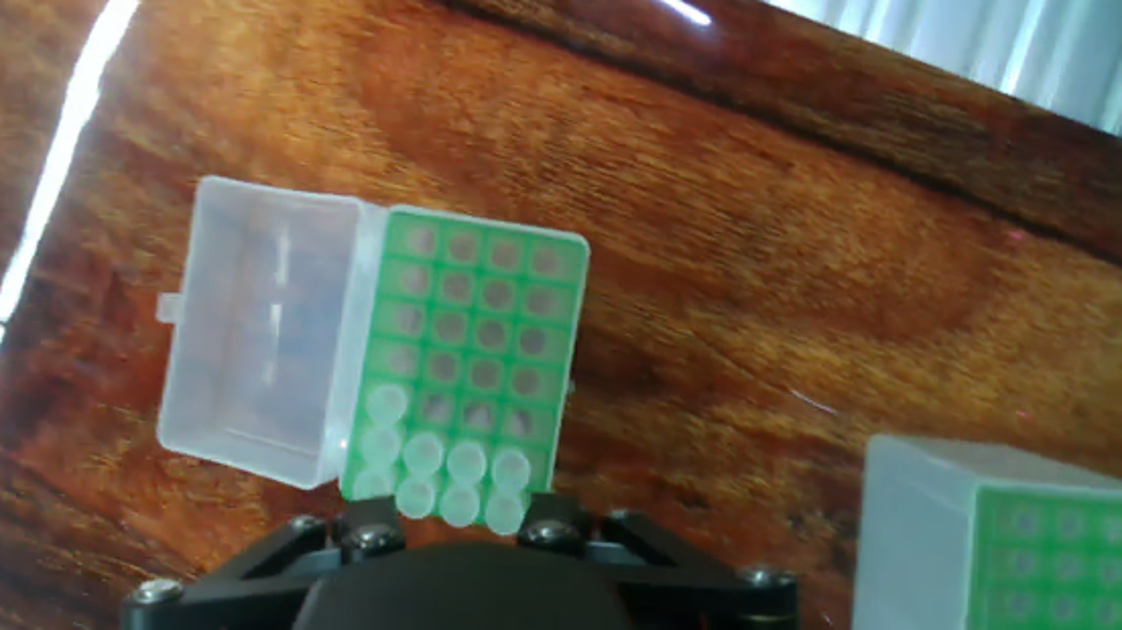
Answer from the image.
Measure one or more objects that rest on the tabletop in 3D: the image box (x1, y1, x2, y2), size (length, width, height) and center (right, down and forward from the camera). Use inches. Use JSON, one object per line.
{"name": "green pipette tip box", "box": [157, 177, 589, 534], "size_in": [8.5, 5.2, 5.6], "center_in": [-4.3, 0.4, 17.2]}

